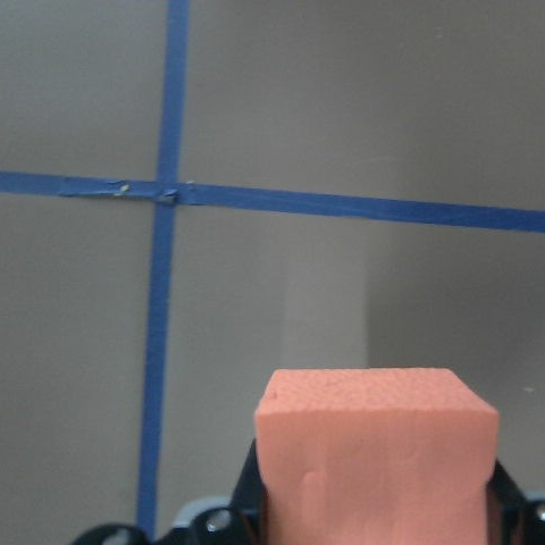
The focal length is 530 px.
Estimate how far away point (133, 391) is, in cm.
24.9
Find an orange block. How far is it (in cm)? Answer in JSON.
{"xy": [378, 457], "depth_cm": 12.9}
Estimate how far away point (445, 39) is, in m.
0.236
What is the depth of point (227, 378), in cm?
24.7
